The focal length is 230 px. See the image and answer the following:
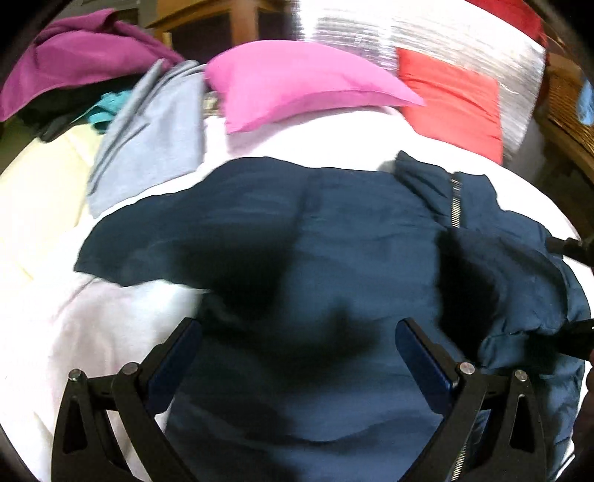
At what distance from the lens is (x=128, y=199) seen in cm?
31.0

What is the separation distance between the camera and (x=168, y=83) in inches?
13.74

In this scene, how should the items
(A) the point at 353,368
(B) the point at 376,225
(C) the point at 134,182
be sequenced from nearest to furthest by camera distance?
(A) the point at 353,368 → (B) the point at 376,225 → (C) the point at 134,182

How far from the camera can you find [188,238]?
0.166 meters

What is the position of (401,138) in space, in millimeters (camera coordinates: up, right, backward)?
(234, 213, -383)

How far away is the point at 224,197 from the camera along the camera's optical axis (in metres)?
0.189

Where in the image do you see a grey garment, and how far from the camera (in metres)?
(148, 136), 0.326 metres

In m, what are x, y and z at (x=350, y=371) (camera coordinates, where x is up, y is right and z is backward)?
(-0.081, 0.037, -0.139)

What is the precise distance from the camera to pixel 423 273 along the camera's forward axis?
7.64 inches

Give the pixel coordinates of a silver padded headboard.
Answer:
(408, 33)

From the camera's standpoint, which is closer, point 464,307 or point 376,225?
point 464,307

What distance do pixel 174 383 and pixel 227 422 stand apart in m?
0.072

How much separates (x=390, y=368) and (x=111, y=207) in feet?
1.490

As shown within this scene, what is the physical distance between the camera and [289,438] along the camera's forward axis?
109mm

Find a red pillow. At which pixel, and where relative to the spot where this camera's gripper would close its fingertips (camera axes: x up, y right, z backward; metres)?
[456,96], offset (0.526, 0.501, -0.316)

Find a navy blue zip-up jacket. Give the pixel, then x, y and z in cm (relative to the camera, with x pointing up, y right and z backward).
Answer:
(334, 252), at (0.1, 3.4, -20.4)

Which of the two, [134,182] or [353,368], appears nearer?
[353,368]

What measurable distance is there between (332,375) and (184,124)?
18.24 inches

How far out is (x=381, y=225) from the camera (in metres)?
0.226

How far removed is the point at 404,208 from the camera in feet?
0.787

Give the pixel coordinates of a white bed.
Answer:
[55, 333]

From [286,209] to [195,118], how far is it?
0.346m

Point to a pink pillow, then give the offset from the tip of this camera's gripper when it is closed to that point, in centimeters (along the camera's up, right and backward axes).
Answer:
(297, 81), offset (29.4, 0.1, -14.0)
